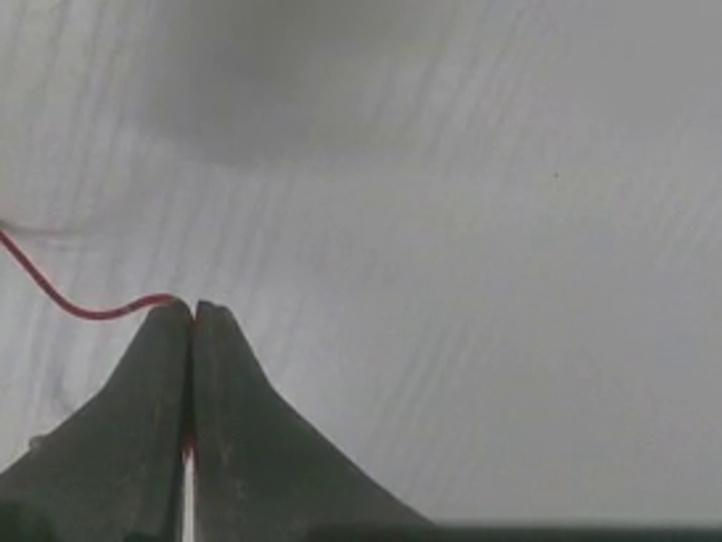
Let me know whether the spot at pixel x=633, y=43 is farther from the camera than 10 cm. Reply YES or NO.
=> YES
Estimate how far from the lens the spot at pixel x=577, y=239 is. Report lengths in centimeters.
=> 20.8 cm
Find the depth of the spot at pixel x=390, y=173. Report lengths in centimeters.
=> 19.5 cm
